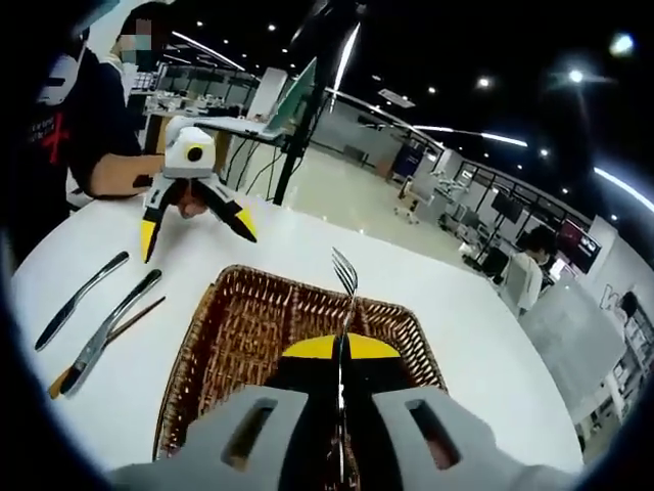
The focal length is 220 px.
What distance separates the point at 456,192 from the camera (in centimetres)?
502.9

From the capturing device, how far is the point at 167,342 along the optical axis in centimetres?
14.8

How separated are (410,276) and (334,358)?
429mm

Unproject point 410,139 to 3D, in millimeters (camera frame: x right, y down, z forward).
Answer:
(1941, -2637, 5176)

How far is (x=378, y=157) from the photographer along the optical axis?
5.54 meters

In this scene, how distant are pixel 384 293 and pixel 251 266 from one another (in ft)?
0.78

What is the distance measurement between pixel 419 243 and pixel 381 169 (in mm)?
3107

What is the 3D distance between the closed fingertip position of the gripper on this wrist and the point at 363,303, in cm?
13.6

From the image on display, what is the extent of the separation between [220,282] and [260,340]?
75mm

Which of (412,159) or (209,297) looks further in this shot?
(412,159)

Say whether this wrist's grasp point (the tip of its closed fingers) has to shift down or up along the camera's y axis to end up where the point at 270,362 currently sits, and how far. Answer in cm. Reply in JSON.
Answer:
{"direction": "down", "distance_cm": 7.3}

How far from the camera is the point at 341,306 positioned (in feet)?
0.87

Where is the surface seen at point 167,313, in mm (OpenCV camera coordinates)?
(-193, 86, 174)

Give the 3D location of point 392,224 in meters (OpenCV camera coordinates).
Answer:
(0.881, -0.208, 3.406)

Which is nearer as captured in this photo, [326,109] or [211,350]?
[211,350]

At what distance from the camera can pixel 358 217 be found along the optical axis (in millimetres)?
3036

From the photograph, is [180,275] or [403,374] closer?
[403,374]

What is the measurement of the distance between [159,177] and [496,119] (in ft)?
15.48

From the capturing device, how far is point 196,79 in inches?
152.51

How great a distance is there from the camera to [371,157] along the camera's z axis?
555.2 cm

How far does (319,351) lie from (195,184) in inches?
11.66

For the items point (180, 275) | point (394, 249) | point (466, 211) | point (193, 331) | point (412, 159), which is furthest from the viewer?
point (412, 159)

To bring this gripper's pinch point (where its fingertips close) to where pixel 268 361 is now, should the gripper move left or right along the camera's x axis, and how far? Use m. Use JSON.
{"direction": "left", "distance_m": 0.083}

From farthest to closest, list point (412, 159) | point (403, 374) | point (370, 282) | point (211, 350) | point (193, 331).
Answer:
point (412, 159)
point (370, 282)
point (211, 350)
point (193, 331)
point (403, 374)

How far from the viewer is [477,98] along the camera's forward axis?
2641 mm

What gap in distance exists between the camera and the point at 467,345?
1.083ft

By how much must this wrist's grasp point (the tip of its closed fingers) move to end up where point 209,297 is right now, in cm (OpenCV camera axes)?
(-13.1, 0.0, 4.2)
